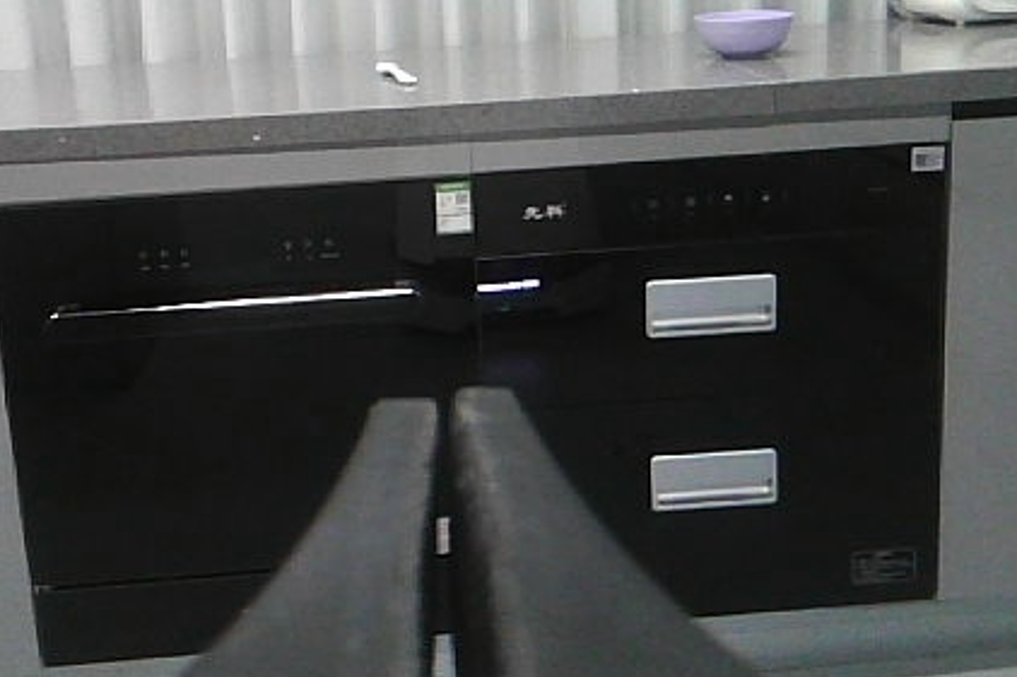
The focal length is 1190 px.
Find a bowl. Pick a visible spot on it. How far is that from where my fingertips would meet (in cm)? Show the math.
Where the fingertips would meet: pixel (438, 470), depth ≈ 12.0 cm
Bowl: pixel (738, 32), depth ≈ 160.6 cm
Ahead = object depth - fingertip depth = 160.6 - 12.0 = 148.6 cm
Right of the fingertips ≈ 40.5 cm
Down from the fingertips ≈ -21.8 cm
Straight-line distance = √(ahead² + right² + down²) = √(148.6² + 40.5² + (-21.8)²) = 155.6 cm
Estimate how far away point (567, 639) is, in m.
0.07
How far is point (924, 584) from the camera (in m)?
1.59
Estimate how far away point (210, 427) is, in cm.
148.2
